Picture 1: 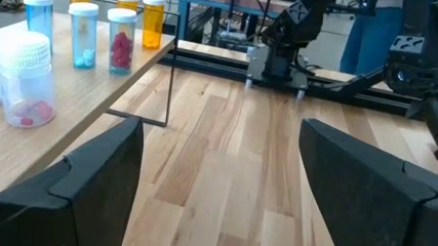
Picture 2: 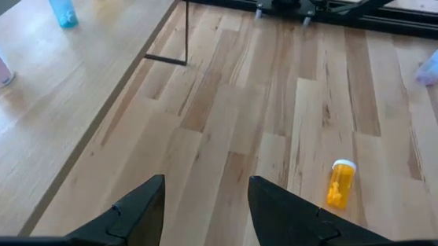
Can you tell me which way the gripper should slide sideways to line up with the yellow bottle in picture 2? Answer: right
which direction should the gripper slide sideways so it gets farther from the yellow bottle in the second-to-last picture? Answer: right
